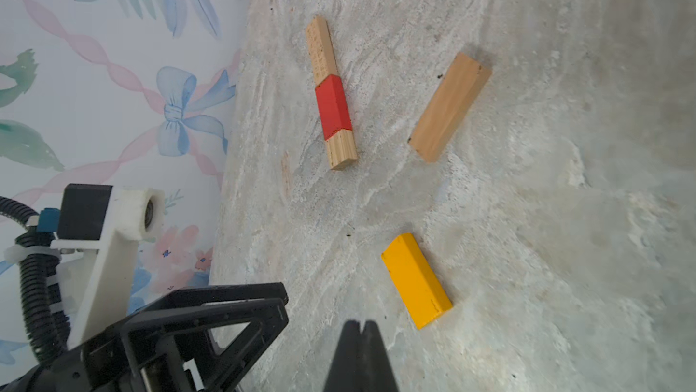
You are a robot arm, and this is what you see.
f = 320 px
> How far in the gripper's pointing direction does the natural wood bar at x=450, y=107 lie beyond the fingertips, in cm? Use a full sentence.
The axial distance from the jaws to the natural wood bar at x=450, y=107 is 17 cm.
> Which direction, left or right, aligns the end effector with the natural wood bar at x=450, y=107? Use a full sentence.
Horizontally, the natural wood bar at x=450, y=107 is offset from the gripper to the right.
